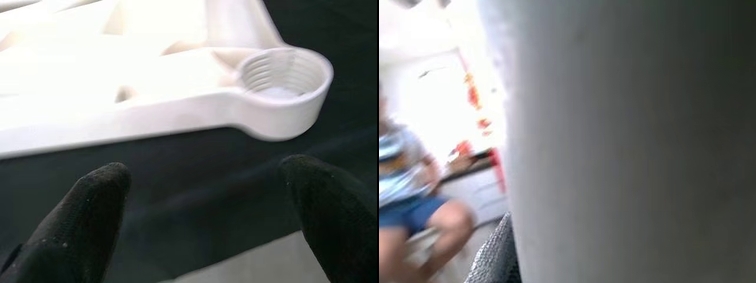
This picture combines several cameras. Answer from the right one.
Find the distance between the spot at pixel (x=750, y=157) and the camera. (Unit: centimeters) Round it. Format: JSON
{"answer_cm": 4}
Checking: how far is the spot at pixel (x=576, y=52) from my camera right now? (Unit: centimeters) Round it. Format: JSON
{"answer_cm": 4}
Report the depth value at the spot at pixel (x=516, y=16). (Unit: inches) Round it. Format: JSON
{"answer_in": 2}
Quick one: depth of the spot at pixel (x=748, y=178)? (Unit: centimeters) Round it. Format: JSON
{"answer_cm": 4}
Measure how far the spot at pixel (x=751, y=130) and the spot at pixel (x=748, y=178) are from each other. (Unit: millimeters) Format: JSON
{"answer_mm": 7}
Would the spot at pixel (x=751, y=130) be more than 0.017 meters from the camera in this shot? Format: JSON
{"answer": true}
